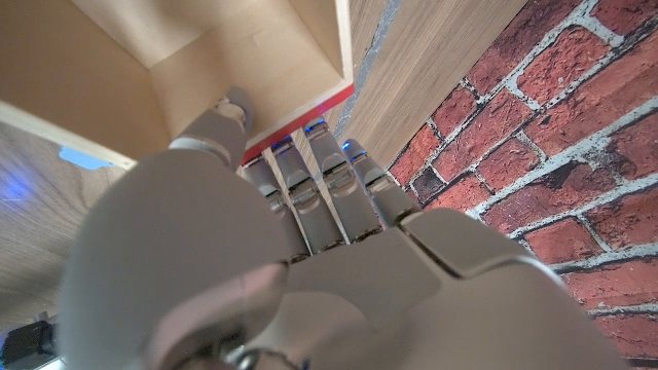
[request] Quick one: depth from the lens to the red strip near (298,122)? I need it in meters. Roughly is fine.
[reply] 0.13
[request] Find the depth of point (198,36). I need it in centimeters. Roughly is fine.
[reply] 15
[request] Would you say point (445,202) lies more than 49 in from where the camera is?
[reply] No
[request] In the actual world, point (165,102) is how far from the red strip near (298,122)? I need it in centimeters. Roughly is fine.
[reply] 8
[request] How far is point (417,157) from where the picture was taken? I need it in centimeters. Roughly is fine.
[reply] 55
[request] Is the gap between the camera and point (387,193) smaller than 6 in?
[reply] Yes
